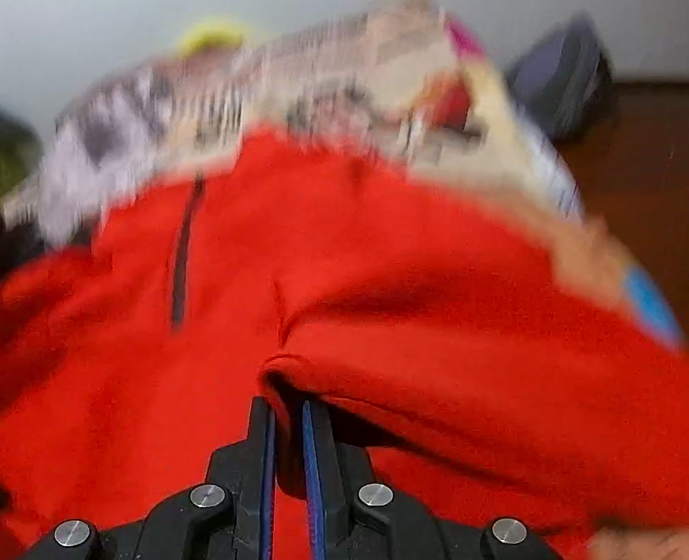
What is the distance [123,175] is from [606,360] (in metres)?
0.62

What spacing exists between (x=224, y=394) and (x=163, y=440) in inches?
1.77

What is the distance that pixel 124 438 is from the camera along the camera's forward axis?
225 millimetres

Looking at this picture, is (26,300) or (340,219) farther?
(26,300)

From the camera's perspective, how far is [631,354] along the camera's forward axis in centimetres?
17.7

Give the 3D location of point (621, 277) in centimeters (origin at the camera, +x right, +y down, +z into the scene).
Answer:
(19.8, -0.5, 25.9)

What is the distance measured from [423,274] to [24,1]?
1.73 m

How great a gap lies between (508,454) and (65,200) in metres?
0.67

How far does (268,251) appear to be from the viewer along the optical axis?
278mm

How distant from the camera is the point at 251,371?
22.6 centimetres

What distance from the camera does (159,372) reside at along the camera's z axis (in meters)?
0.26

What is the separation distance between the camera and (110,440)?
228 mm

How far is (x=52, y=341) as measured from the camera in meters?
0.31

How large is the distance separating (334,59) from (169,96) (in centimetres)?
29.2

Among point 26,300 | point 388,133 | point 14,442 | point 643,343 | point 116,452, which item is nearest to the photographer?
point 643,343

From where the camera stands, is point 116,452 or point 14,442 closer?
point 116,452

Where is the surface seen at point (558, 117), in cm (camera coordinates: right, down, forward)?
(69.0, -51.1, 117.0)

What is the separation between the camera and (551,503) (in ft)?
0.44

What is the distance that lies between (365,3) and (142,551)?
1.53m

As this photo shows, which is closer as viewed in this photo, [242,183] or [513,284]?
[513,284]

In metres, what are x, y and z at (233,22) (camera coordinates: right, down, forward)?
(-0.340, -0.883, 1.236)

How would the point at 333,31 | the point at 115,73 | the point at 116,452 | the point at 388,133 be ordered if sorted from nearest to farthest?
the point at 116,452, the point at 388,133, the point at 333,31, the point at 115,73

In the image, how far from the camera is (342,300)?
0.647 feet
